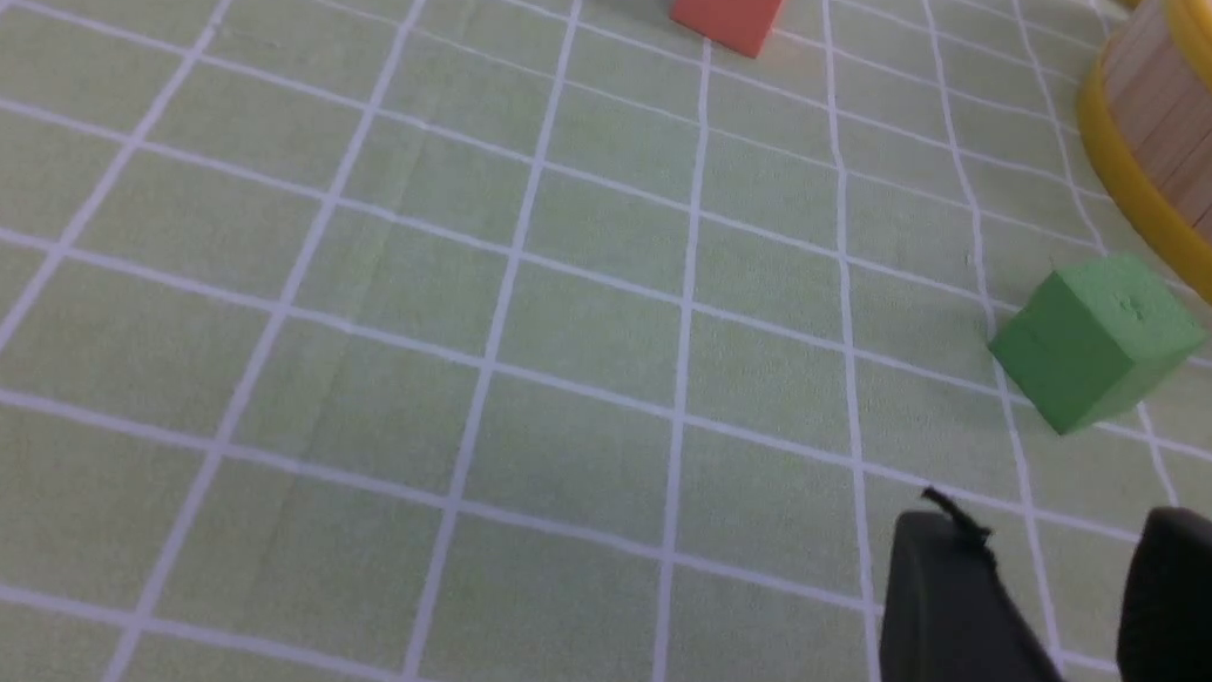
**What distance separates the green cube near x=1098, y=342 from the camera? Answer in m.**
0.284 m

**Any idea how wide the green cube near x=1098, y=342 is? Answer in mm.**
50 mm

